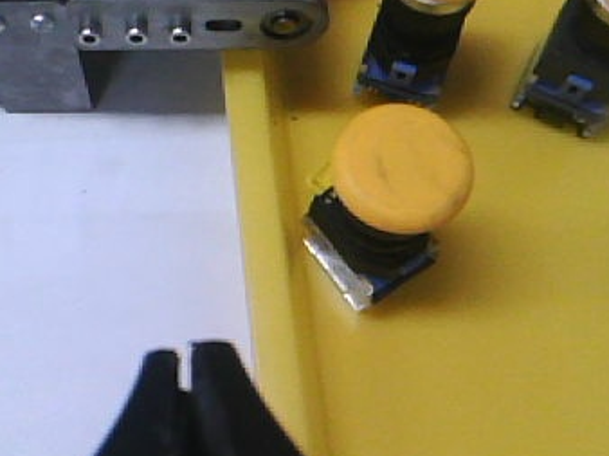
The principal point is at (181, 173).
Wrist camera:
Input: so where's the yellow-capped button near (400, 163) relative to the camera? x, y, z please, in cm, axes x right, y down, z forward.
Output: (5.9, -0.3, 23.9)
